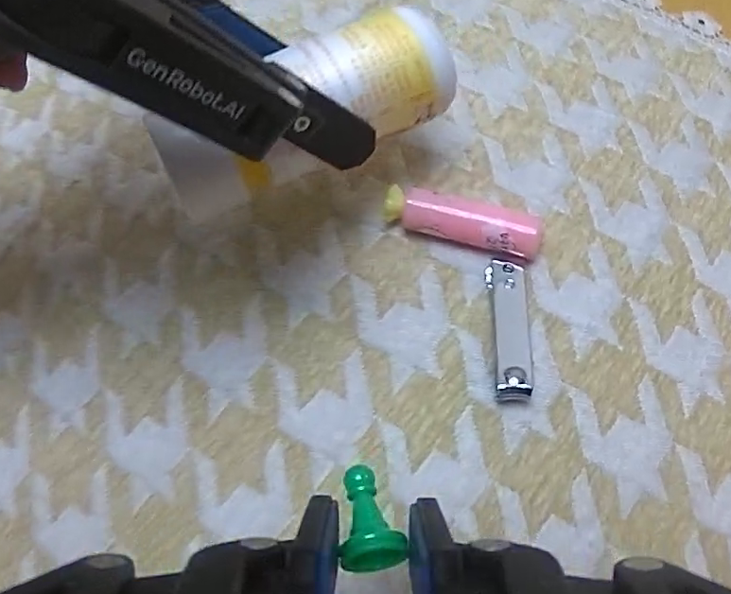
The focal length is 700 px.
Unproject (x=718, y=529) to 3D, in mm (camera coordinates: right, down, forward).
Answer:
(122, 78, 211)

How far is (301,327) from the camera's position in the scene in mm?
263

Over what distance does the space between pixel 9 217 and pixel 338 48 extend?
182 millimetres

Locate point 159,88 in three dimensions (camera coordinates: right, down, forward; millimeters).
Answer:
(-47, -48, 151)

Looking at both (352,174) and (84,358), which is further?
(352,174)

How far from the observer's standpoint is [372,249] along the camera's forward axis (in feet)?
0.908

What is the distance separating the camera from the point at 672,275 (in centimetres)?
25.9

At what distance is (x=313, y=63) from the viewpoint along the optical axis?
9.11 inches

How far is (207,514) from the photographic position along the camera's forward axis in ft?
0.759

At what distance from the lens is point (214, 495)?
0.770 ft

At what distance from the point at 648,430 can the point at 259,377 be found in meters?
0.142

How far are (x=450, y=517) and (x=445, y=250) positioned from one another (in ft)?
0.341

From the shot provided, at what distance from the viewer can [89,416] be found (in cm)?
25.3

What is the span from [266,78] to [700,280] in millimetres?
185

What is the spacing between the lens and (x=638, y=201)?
27.7 centimetres

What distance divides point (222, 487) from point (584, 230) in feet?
0.559

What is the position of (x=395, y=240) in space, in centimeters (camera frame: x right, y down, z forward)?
(1.2, -2.2, 27.8)

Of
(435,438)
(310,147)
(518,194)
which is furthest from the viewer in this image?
(518,194)

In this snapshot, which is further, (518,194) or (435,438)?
(518,194)

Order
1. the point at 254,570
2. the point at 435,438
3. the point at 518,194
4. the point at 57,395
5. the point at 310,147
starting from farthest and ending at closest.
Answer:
the point at 518,194, the point at 57,395, the point at 435,438, the point at 310,147, the point at 254,570

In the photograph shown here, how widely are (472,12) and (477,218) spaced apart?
0.140 meters

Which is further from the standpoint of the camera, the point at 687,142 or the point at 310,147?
the point at 687,142

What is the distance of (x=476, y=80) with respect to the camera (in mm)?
316
